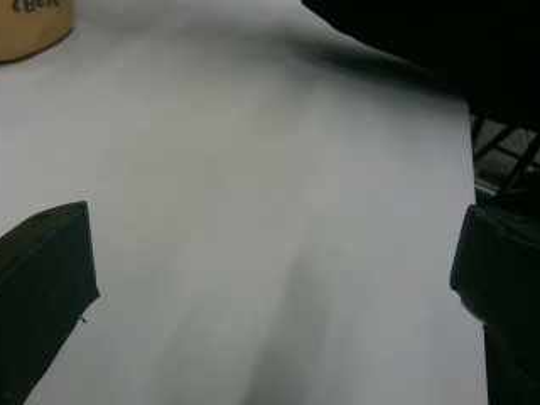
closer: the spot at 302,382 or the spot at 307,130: the spot at 302,382
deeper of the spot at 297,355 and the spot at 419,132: the spot at 419,132
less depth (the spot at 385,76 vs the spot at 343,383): the spot at 343,383
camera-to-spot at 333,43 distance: 12.5 inches
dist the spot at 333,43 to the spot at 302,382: 10.8 inches
